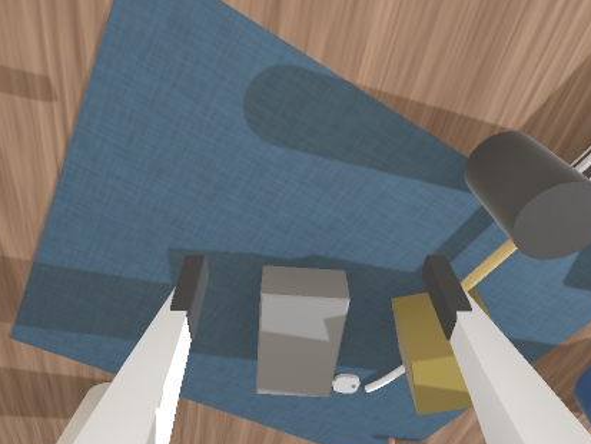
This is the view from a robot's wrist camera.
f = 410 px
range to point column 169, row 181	8.4 inches
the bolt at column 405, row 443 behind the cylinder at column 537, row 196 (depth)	7.2 inches
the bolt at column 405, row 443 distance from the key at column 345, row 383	3.8 inches
